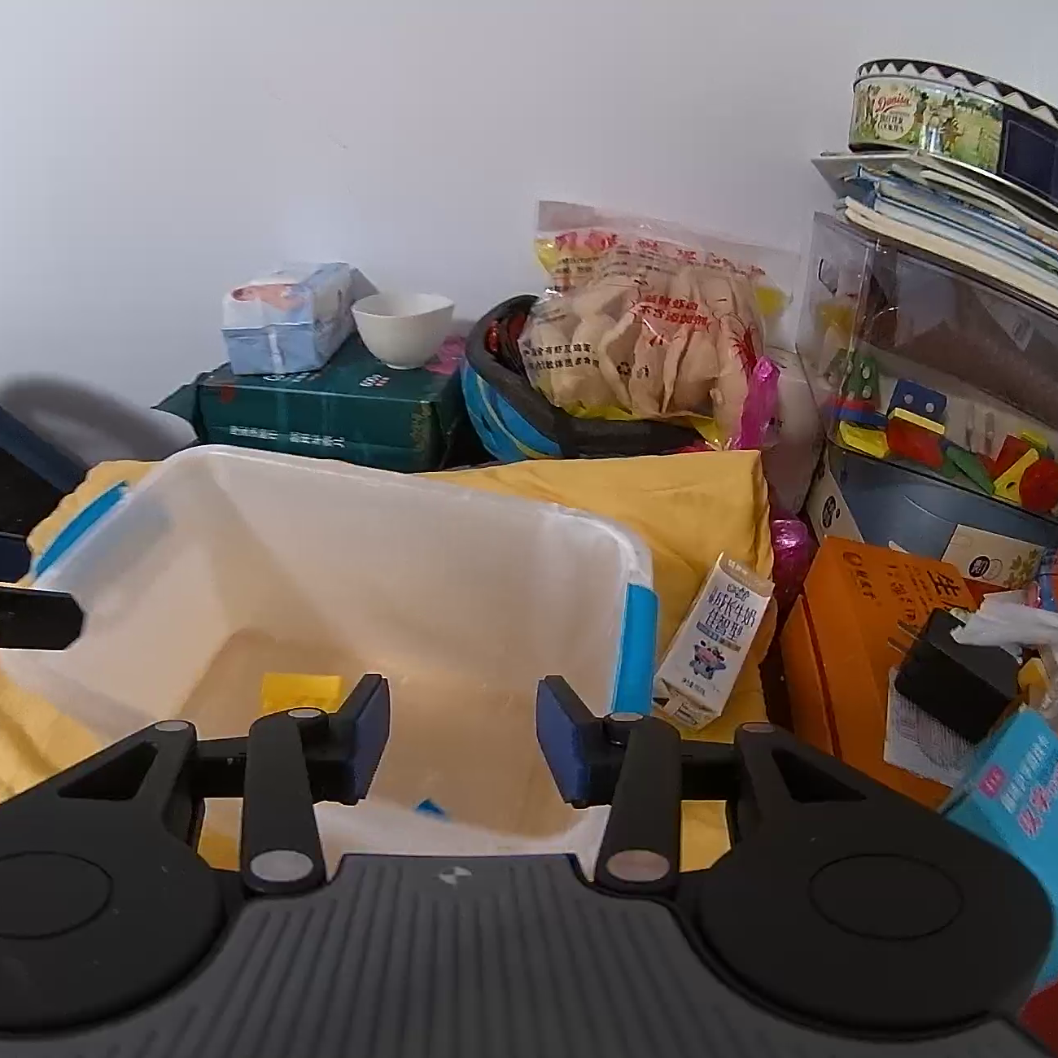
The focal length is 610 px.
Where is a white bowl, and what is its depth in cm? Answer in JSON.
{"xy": [403, 326], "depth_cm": 54.8}
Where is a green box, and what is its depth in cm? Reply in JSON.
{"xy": [325, 416], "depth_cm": 56.0}
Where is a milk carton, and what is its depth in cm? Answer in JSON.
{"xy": [712, 644], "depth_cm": 36.8}
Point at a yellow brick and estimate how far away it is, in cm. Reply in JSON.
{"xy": [301, 688], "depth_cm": 34.3}
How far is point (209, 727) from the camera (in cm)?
34.2
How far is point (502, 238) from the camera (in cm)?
60.2
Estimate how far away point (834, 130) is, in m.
0.424
